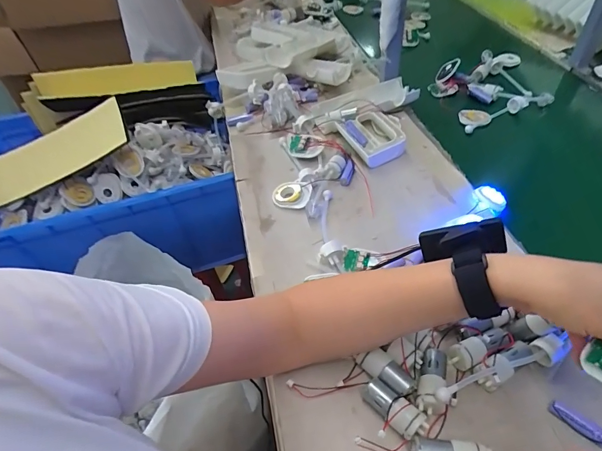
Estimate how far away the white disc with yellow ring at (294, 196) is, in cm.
54.8
